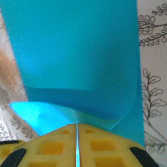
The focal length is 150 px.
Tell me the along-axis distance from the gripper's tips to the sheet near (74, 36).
0.013 m
